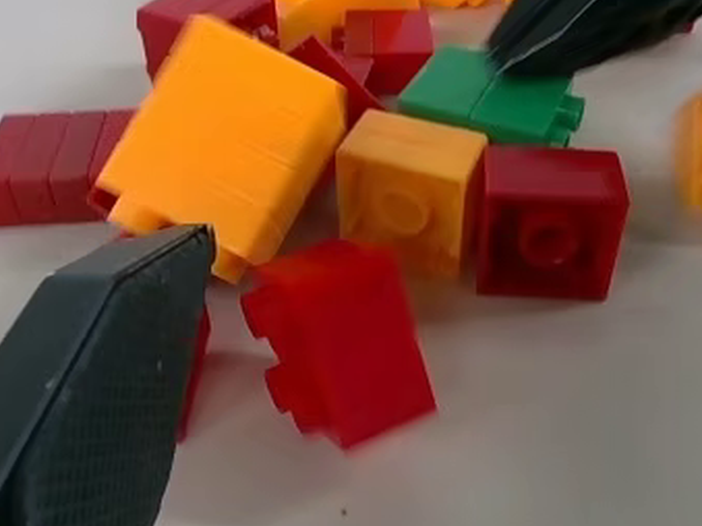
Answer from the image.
**Question:** Check whether the camera can see a green block. (Y/N)
**Answer:** Y

**Question:** How far is the surface at x=537, y=433 from where the picture was taken, in metres? Use a full sentence.
**Answer:** The distance from the camera to the surface at x=537, y=433 is 0.162 m.

**Question:** Range to the surface at x=545, y=336, in metres? Use a full sentence.
**Answer:** The surface at x=545, y=336 appears at a camera distance of 0.182 m.

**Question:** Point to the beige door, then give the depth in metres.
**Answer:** I can't spot any beige door.

